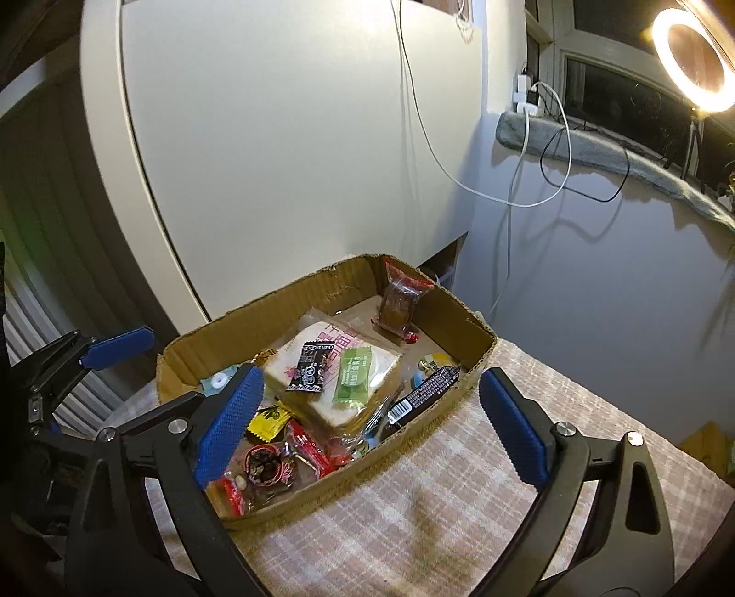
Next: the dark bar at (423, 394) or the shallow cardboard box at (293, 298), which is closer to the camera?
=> dark bar
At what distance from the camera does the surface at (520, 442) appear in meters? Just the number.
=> 0.072
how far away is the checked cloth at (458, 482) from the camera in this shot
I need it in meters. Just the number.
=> 0.178
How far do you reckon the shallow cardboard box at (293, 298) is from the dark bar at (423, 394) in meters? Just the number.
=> 0.158
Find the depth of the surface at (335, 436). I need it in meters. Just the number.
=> 0.176
